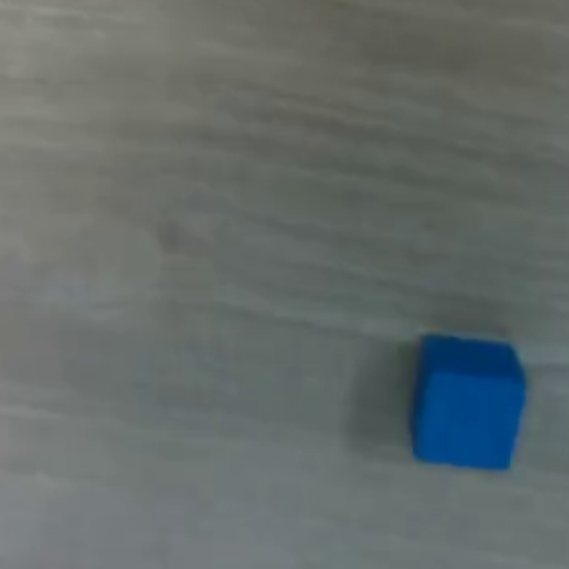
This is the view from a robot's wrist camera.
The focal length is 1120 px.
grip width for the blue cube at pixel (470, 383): 28mm
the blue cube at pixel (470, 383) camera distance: 281mm
